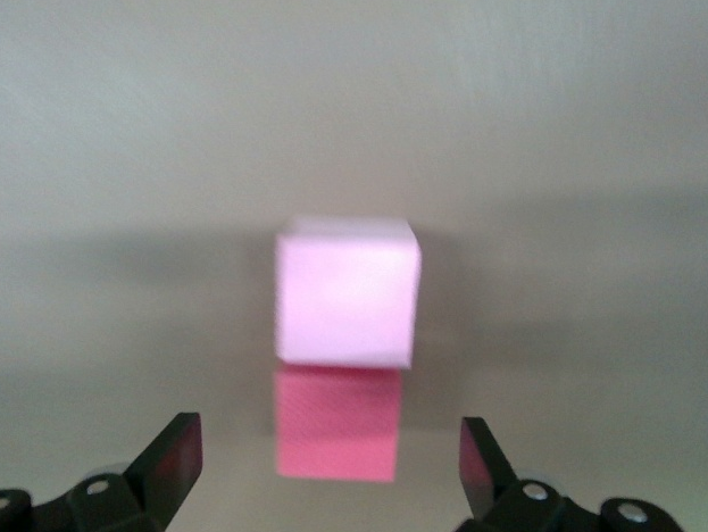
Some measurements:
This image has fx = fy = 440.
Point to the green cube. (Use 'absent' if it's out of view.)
absent

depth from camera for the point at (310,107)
From the viewpoint of this photo, the point at (310,107) is 0.237 m away.

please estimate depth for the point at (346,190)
Measured from the camera, the point at (346,190) is 0.248 m away.

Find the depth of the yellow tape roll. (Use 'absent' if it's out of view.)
absent

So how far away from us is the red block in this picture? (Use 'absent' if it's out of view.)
The depth of the red block is 0.219 m.

